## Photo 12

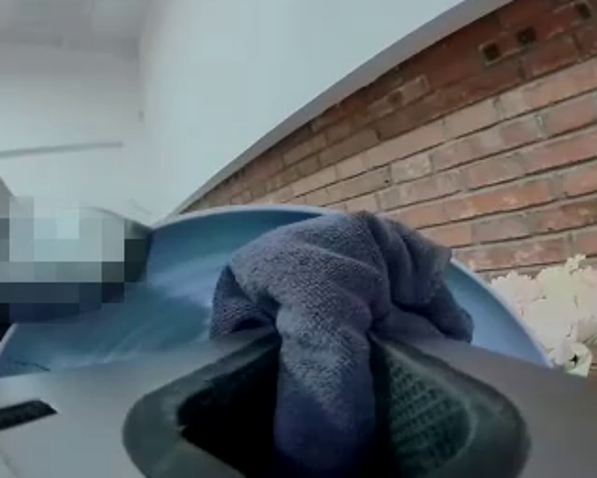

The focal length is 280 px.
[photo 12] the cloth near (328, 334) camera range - 8.7cm.
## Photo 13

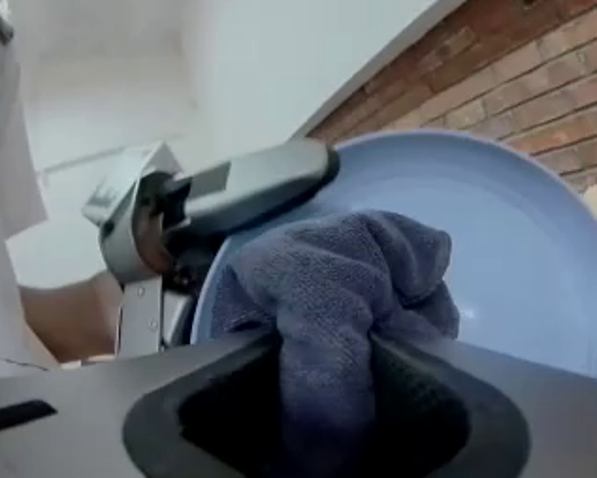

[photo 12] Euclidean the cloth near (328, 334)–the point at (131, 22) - 350.1cm.
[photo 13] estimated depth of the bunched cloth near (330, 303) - 9.3cm.
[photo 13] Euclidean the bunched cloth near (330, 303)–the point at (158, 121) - 324.5cm.
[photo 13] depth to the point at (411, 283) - 10.5cm.
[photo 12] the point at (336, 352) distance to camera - 8.7cm.
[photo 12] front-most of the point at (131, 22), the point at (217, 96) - The point at (217, 96).
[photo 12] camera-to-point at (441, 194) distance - 63.8cm.
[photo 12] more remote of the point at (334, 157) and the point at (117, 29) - The point at (117, 29).
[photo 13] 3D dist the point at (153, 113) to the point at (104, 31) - 103.1cm.
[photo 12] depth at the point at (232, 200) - 158.9cm.
